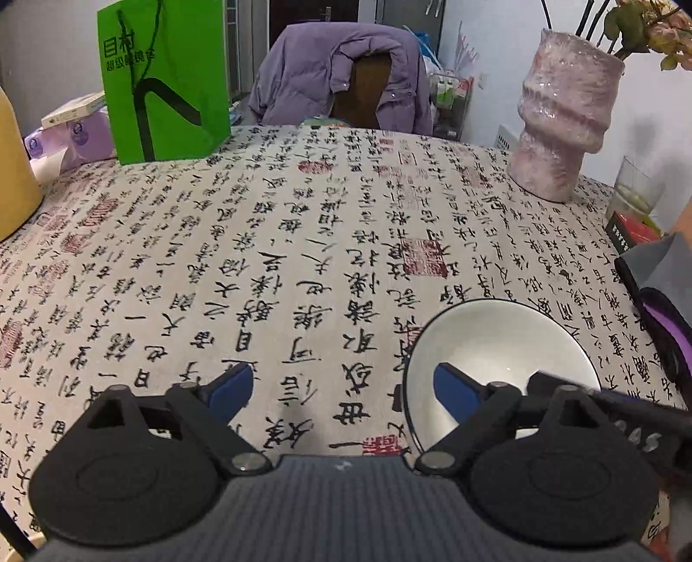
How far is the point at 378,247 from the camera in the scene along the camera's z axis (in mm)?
292

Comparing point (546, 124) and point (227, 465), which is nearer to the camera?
point (227, 465)

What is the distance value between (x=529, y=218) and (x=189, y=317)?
1.286 ft

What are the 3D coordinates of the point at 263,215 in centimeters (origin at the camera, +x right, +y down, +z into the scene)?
(-8.3, -7.3, 31.8)

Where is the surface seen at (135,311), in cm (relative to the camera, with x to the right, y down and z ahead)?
(-17.2, 1.9, 22.6)

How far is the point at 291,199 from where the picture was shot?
1.118 feet

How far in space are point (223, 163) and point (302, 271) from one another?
246 millimetres

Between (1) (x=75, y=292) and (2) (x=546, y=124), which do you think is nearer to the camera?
(1) (x=75, y=292)

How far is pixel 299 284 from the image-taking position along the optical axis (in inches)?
10.10

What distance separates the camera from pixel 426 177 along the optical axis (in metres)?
0.40

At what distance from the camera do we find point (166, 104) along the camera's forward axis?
0.35m

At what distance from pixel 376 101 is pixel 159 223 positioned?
34.17 inches

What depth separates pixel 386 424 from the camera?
0.18 metres

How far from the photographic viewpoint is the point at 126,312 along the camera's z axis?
0.736 feet

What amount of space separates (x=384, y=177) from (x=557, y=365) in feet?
0.99

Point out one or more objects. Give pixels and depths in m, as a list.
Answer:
- pink vase (562, 126): 0.308 m
- white bowl (497, 368): 0.168 m
- calligraphy tablecloth (302, 242): 0.292 m
- green bag (166, 78): 0.322 m

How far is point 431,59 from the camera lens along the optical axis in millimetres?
1699

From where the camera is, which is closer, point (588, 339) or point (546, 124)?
point (588, 339)
